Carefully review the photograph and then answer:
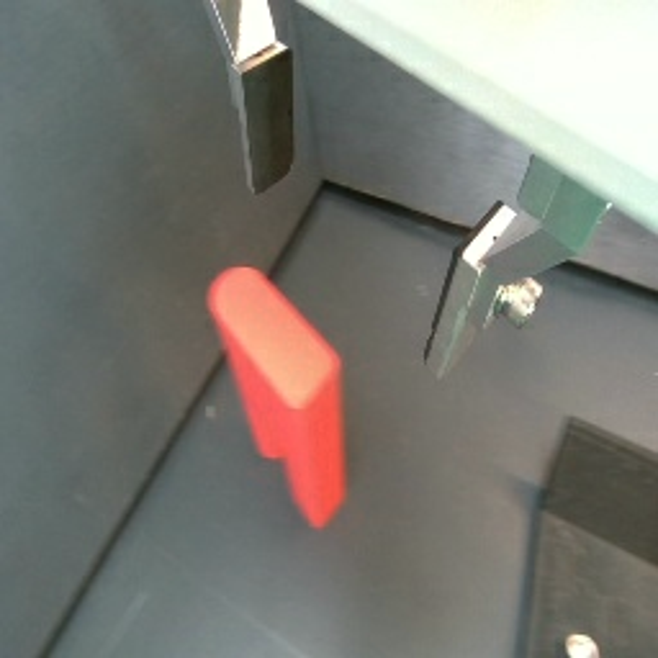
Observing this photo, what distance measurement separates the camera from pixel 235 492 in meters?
0.238

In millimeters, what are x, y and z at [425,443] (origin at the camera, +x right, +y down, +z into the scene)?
(63, 51, 244)

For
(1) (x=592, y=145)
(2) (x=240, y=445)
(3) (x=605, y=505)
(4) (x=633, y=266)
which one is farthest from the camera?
(4) (x=633, y=266)

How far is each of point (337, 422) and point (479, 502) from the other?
10.4cm

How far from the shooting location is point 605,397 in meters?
0.250

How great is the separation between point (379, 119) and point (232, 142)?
0.123m

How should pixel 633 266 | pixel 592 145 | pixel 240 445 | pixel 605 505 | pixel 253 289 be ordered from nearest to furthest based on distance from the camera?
pixel 592 145 < pixel 253 289 < pixel 605 505 < pixel 240 445 < pixel 633 266

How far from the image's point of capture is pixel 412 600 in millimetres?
205

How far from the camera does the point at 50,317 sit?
21.4cm

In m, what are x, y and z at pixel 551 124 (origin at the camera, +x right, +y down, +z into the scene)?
(0.037, -0.025, 0.065)

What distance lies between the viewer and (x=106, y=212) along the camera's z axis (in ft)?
0.783

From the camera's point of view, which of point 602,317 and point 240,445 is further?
point 602,317

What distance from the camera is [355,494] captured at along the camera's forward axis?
0.762 ft

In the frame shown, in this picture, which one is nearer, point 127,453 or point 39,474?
point 39,474

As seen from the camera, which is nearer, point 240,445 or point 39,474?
point 39,474

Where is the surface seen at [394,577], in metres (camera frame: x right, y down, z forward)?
(0.038, 0.097, 0.210)

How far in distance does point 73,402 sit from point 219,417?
83 millimetres

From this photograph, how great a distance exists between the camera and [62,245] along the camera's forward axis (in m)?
0.222

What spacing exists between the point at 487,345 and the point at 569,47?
0.229 meters

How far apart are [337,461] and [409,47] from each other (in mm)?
149

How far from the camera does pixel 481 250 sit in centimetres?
10.9

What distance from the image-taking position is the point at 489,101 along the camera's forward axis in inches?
2.81

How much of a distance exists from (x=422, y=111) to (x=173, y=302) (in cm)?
22.2
